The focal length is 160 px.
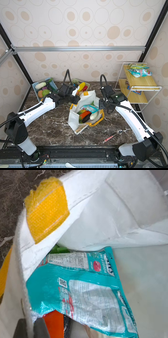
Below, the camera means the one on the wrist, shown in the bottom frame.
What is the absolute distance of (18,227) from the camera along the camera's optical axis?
94 mm

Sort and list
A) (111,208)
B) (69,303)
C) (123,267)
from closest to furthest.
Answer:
(111,208)
(69,303)
(123,267)

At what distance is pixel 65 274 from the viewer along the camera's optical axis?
0.221m

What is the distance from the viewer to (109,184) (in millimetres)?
141

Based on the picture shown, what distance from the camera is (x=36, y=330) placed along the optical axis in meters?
0.081

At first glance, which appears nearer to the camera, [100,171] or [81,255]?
[100,171]

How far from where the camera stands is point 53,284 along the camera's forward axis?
20.2 cm

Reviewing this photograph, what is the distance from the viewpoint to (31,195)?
0.319ft

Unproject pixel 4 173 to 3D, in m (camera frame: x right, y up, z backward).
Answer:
(-0.168, 0.163, -0.302)

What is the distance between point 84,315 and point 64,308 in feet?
0.074

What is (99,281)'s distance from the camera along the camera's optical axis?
0.237 meters

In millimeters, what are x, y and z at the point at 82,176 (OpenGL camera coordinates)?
(-1, 53, -119)

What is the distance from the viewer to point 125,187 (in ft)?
0.457

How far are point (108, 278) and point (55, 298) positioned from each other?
85 mm

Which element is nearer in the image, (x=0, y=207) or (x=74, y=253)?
(x=74, y=253)

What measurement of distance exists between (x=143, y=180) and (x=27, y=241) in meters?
0.095

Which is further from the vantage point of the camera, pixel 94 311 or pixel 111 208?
pixel 94 311

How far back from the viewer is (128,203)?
5.80 inches

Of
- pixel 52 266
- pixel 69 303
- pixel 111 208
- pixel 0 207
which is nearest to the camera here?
pixel 111 208

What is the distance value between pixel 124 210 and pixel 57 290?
110 millimetres

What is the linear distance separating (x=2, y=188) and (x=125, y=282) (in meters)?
0.275

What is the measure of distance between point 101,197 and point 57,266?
0.109 m

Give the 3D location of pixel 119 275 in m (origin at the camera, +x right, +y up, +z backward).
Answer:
(0.045, -0.026, -0.258)
